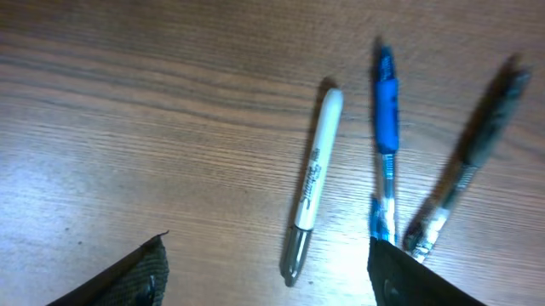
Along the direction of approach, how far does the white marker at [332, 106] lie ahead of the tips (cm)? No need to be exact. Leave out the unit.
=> 8
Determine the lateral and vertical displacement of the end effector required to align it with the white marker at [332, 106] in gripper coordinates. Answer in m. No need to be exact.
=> right by 0.03, up by 0.03
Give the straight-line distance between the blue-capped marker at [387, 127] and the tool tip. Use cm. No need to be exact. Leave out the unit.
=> 10
